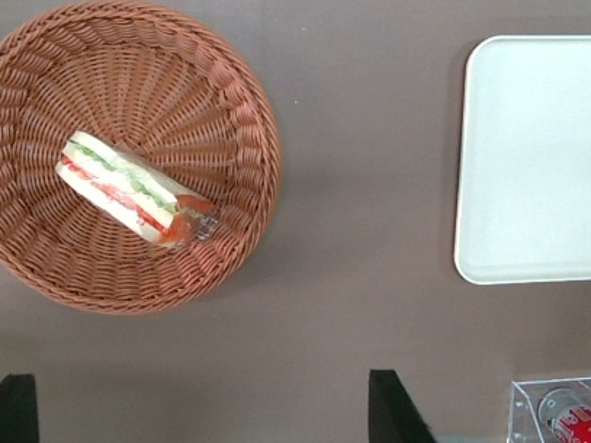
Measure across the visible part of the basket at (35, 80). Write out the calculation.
True size ≈ 29.1 cm
Edges: (117, 0), (117, 313)
Size in the image = 313 - 0 = 313 px
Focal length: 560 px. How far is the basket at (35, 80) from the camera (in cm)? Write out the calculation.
Depth = focal length * true size / size in the image = 560 * 29.1 / 313 = 52.1 cm
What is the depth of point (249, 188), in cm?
54.7
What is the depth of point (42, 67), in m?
0.529
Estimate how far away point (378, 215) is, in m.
0.601
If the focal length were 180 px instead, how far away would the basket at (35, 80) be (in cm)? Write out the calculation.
Depth = focal length * true size / size in the image = 180 * 29.1 / 313 = 16.7 cm
